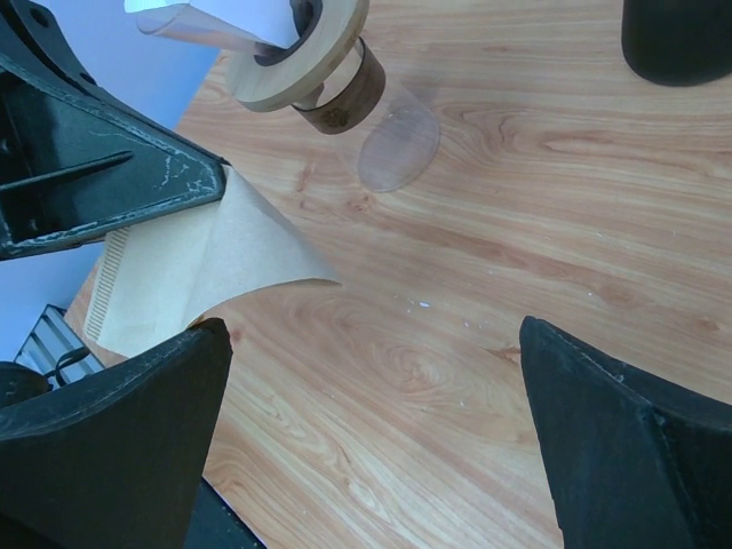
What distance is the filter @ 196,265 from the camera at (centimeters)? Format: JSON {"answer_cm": 18.5}
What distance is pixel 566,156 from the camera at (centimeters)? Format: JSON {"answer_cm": 34.4}
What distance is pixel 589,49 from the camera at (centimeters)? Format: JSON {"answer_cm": 36.6}
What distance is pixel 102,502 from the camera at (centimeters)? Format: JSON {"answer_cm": 8.3}
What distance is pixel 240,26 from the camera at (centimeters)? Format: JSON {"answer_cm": 28.7}
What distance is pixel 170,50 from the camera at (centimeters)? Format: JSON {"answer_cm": 71.3}
